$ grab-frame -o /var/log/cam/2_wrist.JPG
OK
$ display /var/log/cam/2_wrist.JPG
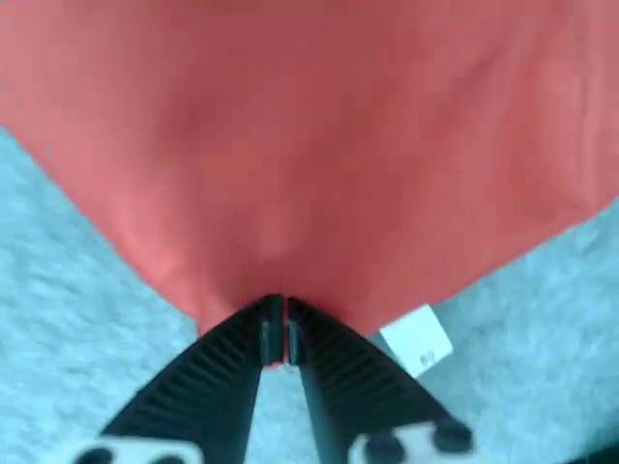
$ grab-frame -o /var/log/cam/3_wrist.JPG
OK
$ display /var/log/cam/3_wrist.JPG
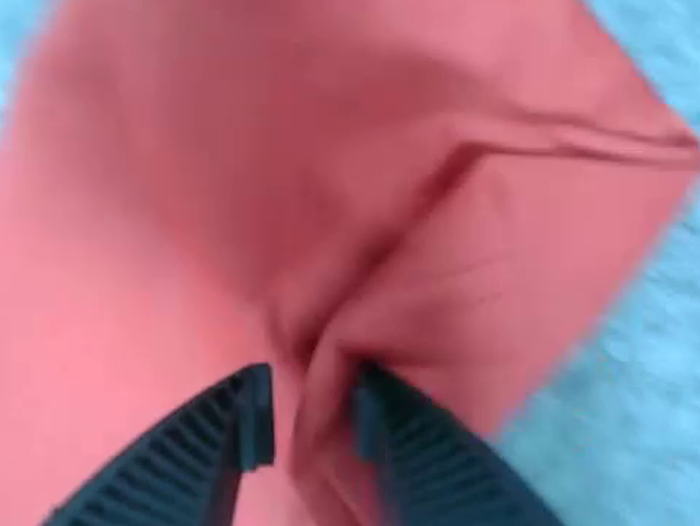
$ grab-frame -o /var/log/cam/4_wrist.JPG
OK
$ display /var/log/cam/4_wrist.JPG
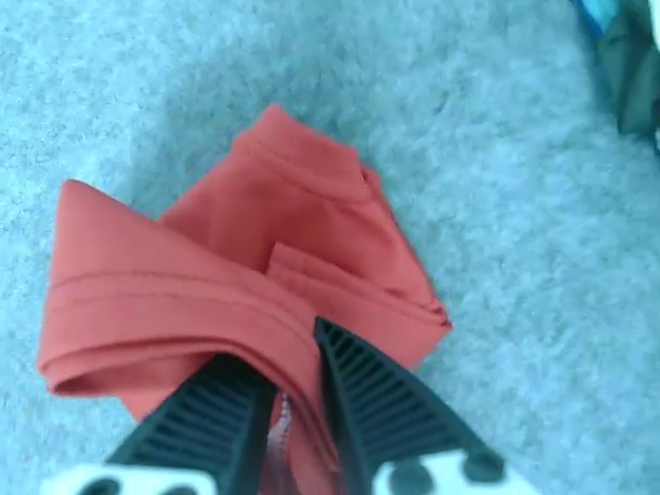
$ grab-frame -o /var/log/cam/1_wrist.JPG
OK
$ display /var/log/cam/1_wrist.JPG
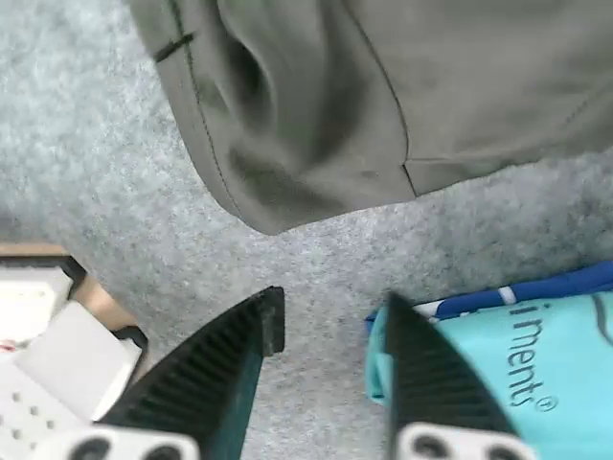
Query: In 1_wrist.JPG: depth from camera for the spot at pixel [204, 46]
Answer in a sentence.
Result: The estimated depth of the spot at pixel [204, 46] from the camera is 18.1 cm.
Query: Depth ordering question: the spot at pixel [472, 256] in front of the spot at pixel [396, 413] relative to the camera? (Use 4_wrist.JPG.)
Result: no
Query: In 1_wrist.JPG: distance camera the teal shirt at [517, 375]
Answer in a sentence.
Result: The range from the camera to the teal shirt at [517, 375] is 21.0 cm.
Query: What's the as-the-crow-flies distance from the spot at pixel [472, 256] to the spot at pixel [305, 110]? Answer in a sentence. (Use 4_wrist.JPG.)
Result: The distance from the spot at pixel [472, 256] to the spot at pixel [305, 110] is 10.9 cm.
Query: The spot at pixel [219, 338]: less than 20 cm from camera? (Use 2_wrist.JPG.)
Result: yes
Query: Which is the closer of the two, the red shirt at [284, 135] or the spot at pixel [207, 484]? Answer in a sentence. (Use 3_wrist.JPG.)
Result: Measured from the camera, the closer of the red shirt at [284, 135] and the spot at pixel [207, 484] is the spot at pixel [207, 484].
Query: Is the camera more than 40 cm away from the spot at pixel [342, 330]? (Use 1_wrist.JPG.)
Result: no
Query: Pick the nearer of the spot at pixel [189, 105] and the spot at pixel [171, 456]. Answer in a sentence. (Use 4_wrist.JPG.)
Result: Comparing the spot at pixel [189, 105] with the spot at pixel [171, 456], the nearer to the camera is the spot at pixel [171, 456].
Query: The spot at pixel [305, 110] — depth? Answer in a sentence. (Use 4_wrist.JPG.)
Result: From the lens, the spot at pixel [305, 110] is about 23.1 cm away.
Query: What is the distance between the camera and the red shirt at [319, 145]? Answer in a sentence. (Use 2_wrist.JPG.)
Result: Relative to the camera, the red shirt at [319, 145] sits at a depth of 13.5 cm.
